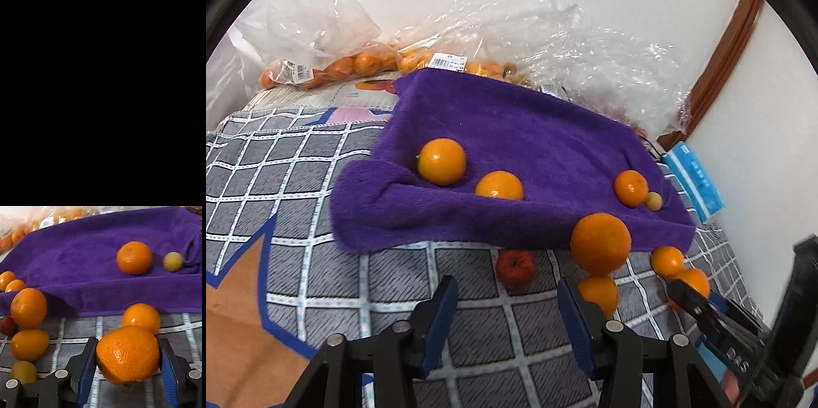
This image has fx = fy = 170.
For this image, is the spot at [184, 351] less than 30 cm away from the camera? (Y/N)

Y

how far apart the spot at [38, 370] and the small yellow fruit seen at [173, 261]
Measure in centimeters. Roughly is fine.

The estimated distance from the small yellow fruit seen at [173, 261] to the spot at [38, 370] is 18 cm.

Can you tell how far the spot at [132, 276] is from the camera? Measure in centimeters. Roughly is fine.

The distance from the camera to the spot at [132, 276] is 20 cm.

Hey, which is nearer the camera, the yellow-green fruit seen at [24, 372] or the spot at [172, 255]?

Comparing the yellow-green fruit seen at [24, 372] with the spot at [172, 255], the nearer to the camera is the yellow-green fruit seen at [24, 372].

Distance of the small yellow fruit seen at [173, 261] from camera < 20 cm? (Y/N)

Y

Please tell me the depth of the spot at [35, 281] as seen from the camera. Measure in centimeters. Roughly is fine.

From the lens, the spot at [35, 281] is about 25 cm away.

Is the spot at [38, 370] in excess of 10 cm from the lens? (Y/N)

Y

